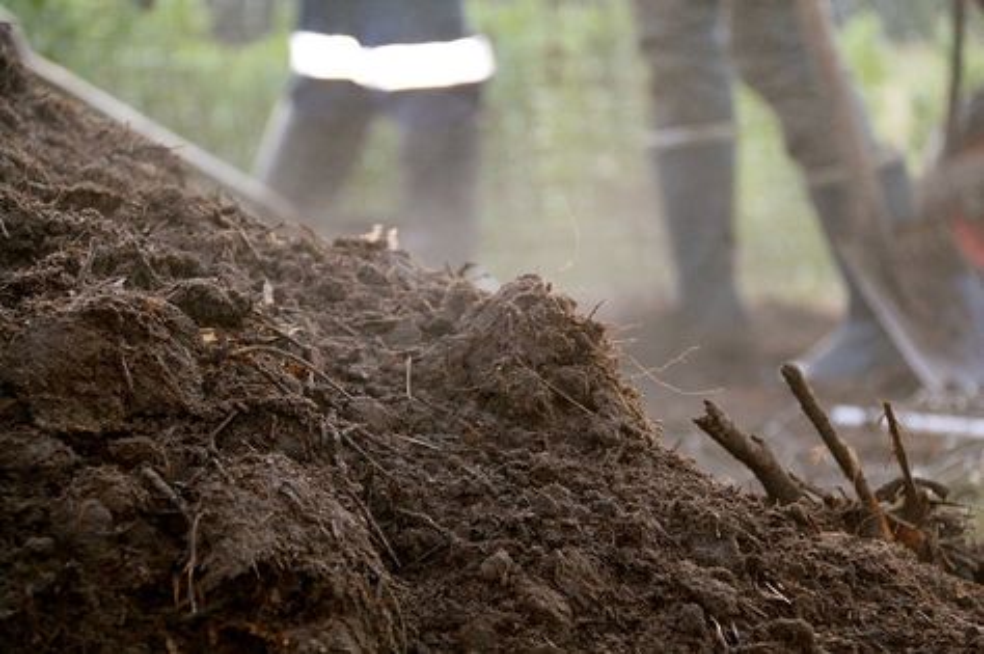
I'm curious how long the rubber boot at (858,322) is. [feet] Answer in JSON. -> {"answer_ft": 1.3}
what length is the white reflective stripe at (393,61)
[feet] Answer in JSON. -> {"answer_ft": 1.2}
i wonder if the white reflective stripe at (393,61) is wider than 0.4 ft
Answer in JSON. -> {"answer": false}
